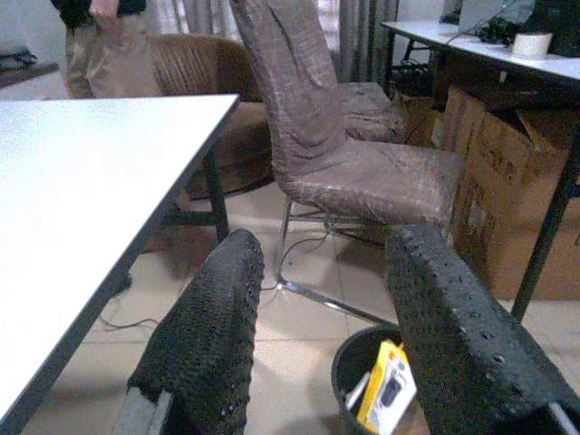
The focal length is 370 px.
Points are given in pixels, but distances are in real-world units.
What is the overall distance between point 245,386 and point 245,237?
3.4 cm

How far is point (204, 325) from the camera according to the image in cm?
6.5

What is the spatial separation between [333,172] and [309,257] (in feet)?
1.349

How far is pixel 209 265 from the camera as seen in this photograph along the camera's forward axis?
0.080 meters

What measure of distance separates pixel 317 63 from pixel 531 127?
0.575 m

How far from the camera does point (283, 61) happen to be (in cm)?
93.4

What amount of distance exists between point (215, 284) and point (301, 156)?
37.30 inches

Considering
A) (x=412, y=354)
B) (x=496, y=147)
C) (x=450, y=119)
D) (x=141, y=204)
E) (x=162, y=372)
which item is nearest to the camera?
(x=162, y=372)

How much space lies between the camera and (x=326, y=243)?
1.370m

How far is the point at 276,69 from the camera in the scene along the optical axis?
912 millimetres

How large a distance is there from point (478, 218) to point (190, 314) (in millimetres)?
1208

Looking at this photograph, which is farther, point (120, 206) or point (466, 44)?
point (466, 44)

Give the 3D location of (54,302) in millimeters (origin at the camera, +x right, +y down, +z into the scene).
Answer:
(-158, 55, 248)

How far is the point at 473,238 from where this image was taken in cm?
115.7

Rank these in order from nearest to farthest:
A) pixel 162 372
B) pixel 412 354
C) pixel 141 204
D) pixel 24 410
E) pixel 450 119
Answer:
pixel 162 372, pixel 412 354, pixel 24 410, pixel 141 204, pixel 450 119

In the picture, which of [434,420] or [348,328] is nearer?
[434,420]

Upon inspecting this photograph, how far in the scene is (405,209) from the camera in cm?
84.5

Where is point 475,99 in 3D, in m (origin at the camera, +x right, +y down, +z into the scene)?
(0.574, -0.377, 1.152)

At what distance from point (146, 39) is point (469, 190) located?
105.0cm

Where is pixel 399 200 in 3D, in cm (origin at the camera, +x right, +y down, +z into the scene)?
(24.9, -4.4, 85.9)

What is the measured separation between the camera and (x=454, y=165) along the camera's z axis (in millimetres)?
994

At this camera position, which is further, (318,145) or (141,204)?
(318,145)

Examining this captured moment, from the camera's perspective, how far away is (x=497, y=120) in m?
1.025
